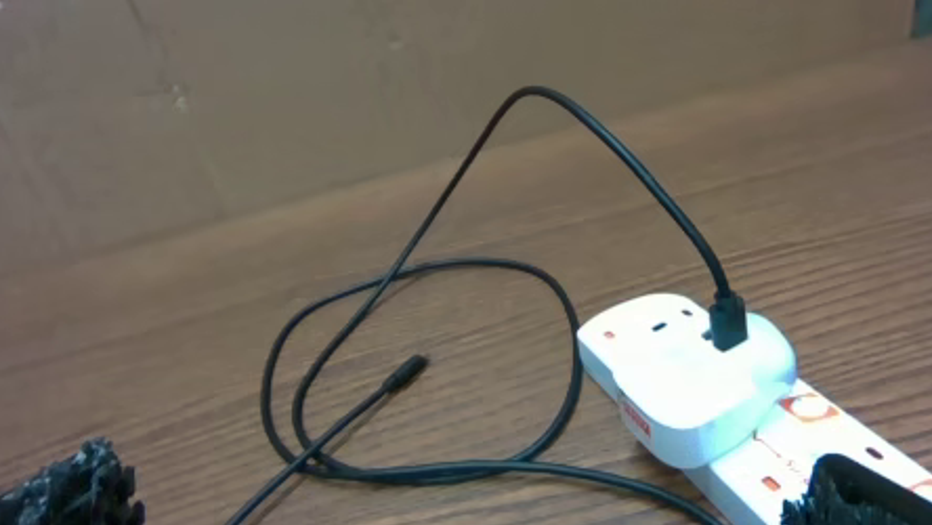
Is the white adapter at (x=731, y=421) to the right of the gripper? -> Yes.
Is the connector at (x=727, y=311) within 30cm of the gripper's fingertips in a straight line? -> Yes.
If the white adapter at (x=731, y=421) were slid to the connector at (x=727, y=311), which way would it move in the image, down or up? -> Up.
